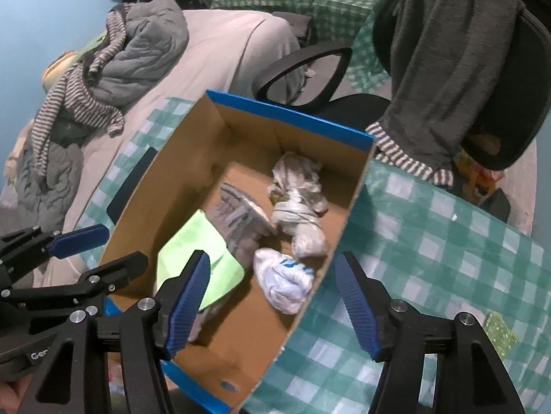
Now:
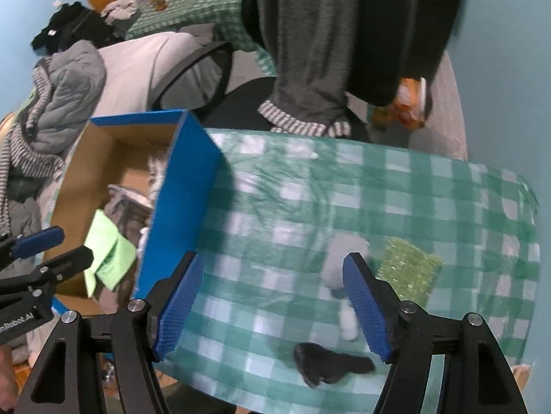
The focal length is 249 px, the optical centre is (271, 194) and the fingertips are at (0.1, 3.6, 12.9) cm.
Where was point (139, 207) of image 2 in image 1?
[265, 226]
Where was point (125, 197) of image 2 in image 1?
[251, 211]
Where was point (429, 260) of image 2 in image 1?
[510, 336]
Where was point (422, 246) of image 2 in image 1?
[507, 322]
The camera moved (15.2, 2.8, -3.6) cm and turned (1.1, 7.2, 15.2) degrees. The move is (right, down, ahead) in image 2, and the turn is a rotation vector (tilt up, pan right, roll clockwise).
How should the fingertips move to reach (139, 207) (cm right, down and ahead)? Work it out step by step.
Match in image 1: (265, 226)
Lens distortion: too large to triangulate
Estimated depth ≈ 31.6 cm
Right of the camera ≈ -18.6 cm
Down from the camera ≈ 1.9 cm
From the fingertips = (right, down, depth) − fingertips = (-18.6, 1.9, 31.6) − (0.1, 3.6, 12.9) = (-18.7, -1.7, 18.7) cm
If I closed now, would that point be between the fingertips? no
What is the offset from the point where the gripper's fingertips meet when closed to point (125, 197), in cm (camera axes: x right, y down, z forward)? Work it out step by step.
Match in image 1: (251, 211)
Lens distortion: too large to triangulate
Estimated depth ≈ 30.2 cm
Right of the camera ≈ -20.2 cm
Down from the camera ≈ 0.5 cm
From the fingertips = (right, down, depth) − fingertips = (-20.2, 0.5, 30.2) − (0.1, 3.6, 12.9) = (-20.3, -3.1, 17.3) cm
If I closed now, would that point be between the fingertips? no
